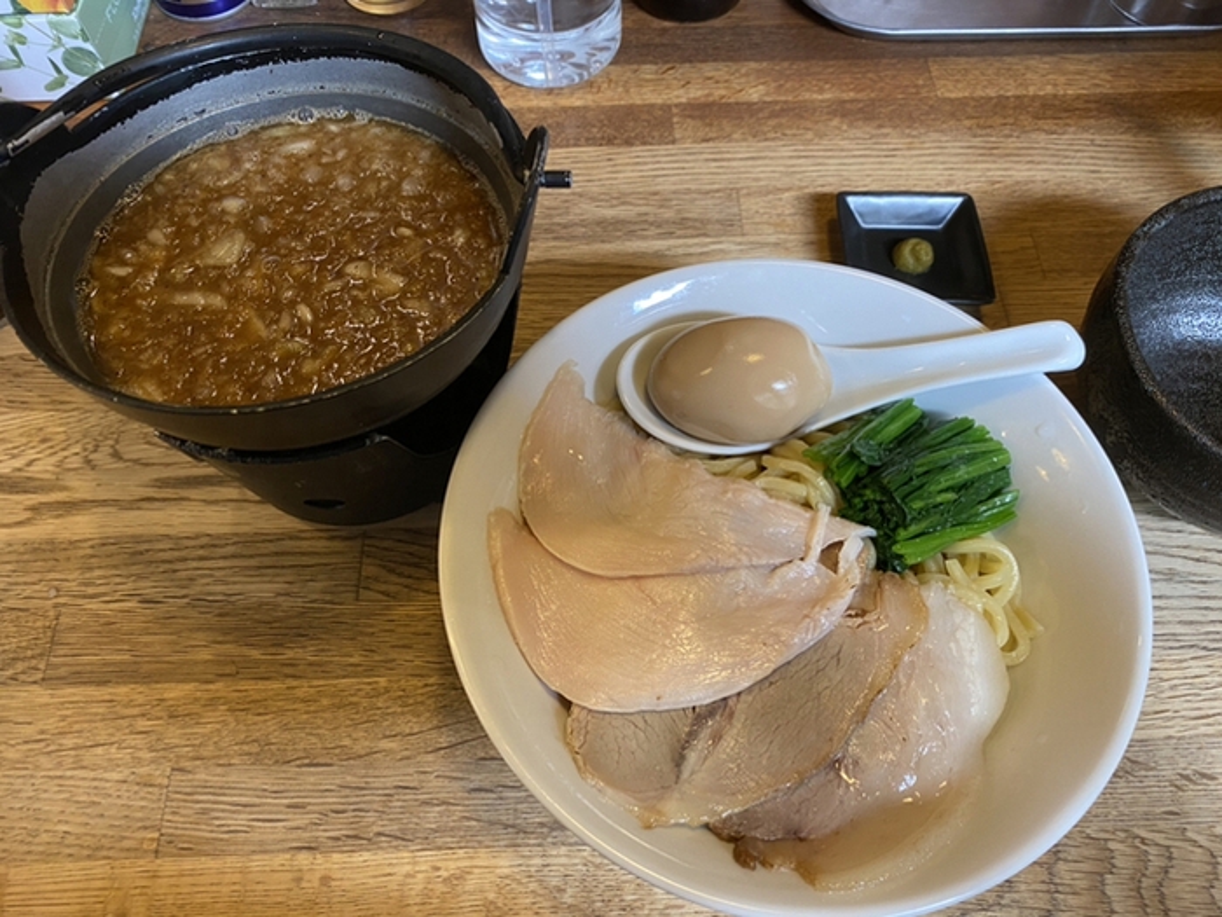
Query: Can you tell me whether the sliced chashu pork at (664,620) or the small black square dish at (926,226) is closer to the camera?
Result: the sliced chashu pork
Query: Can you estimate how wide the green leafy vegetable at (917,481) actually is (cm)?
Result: about 5.3 cm
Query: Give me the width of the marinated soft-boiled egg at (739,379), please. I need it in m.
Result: about 0.042 m
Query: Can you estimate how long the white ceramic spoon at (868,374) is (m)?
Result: about 0.163 m
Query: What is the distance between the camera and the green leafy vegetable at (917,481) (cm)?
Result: about 38.8 cm
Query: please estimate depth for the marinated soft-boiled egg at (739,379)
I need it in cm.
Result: about 38.7 cm
